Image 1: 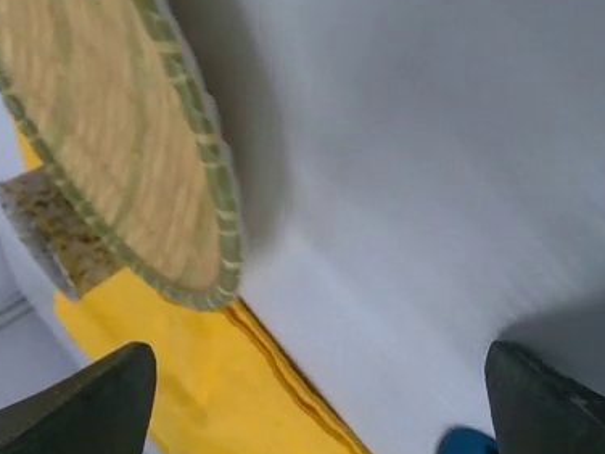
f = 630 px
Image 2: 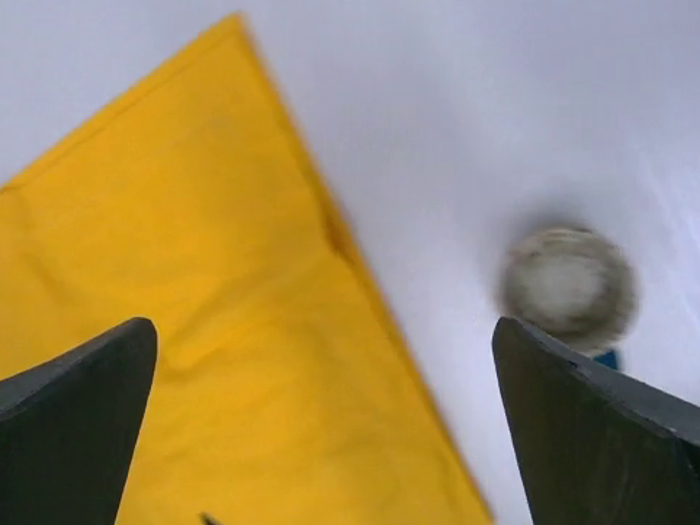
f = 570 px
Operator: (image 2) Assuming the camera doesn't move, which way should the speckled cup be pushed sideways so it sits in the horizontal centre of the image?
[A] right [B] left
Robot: [B]
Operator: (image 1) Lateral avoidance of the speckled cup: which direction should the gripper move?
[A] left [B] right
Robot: [B]
